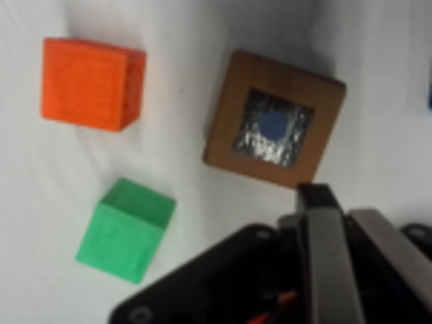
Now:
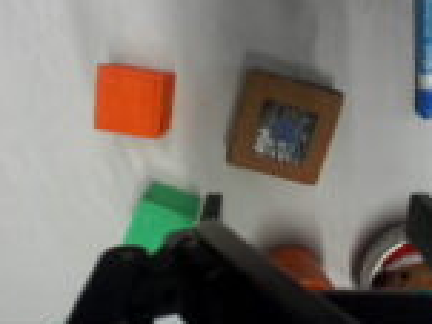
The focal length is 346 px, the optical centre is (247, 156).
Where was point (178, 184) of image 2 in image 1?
[151, 185]
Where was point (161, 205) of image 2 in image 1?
[124, 210]
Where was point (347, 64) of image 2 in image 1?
[352, 49]
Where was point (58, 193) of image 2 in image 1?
[10, 189]
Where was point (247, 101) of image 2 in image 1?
[229, 90]
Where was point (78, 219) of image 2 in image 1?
[34, 219]
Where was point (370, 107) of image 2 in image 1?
[377, 102]
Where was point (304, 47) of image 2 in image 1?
[302, 26]
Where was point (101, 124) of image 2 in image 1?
[49, 112]
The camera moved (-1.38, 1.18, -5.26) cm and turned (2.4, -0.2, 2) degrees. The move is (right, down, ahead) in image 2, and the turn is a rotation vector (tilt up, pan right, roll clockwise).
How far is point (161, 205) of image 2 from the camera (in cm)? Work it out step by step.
Match in image 1: (124, 210)
Lens distortion: small
Corrected for the turn = (124, 210) rotated by (-2.4, 0.2, -2) degrees = (127, 229)
Parallax in x = 127 - 161 = -34 px
Pixels from centre = 127 - 247 = -120 px
Depth = (focal length * move right - pixels from centre * move ahead) / parallax = (346 * (-1.38) - (-120) * (-5.26)) / (-34) = (-477.48 - 631.2) / (-34) = -1108.68 / (-34) = 32.6 cm
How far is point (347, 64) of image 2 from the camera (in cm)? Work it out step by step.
Match in image 1: (352, 49)
Lens distortion: small
Corrected for the turn = (352, 49) rotated by (-2.4, 0.2, -2) degrees = (349, 61)
Parallax in y = 61 - 64 = -3 px, too small to triangulate
Depth ≈ 34.1 cm
